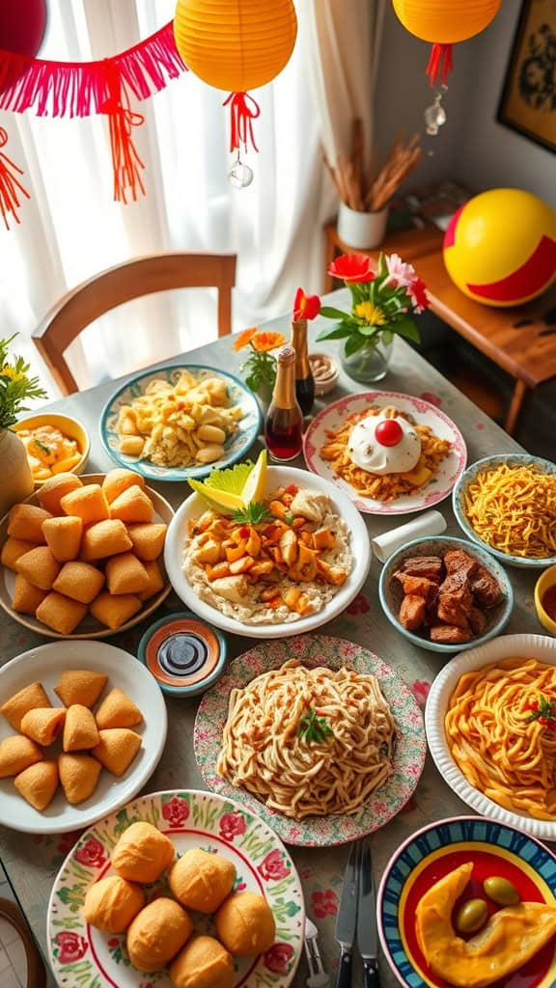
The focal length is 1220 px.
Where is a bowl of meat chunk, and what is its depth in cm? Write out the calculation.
Position in the image: (445, 593)
Endpoints: (380, 577), (512, 610)
Size in pixels = sqrt((512 - 380)^2 + (610 - 577)^2) = 136 px
Physical size: about 17.6 cm
Distance = focal length * physical size / size in pixels = 1220 * 17.6 / 136 = 157.9 cm
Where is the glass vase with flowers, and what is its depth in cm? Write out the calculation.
Position in the image: (374, 312)
Endpoints: (359, 381), (387, 255)
Size in pixels = sqrt((387 - 359)^2 + (381 - 255)^2) = 129 px
Physical size: about 19.3 cm
Distance = focal length * physical size / size in pixels = 1220 * 19.3 / 129 = 182.5 cm
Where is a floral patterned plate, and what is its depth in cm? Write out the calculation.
Position in the image: (333, 660)
Endpoints: (216, 686), (412, 788)
Size in pixels = sqrt((412 - 216)^2 + (788 - 686)^2) = 221 px
Physical size: about 27.0 cm
Distance = focal length * physical size / size in pixels = 1220 * 27.0 / 221 = 149.0 cm
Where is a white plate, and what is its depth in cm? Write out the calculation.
Position in the image: (281, 628)
Endpoints: (168, 575), (368, 543)
Size in pixels = sqrt((368 - 168)^2 + (575 - 543)^2) = 203 px
Physical size: about 26.8 cm
Distance = focal length * physical size / size in pixels = 1220 * 26.8 / 203 = 161.1 cm
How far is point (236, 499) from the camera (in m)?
1.667
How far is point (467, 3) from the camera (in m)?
1.507
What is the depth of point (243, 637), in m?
1.600
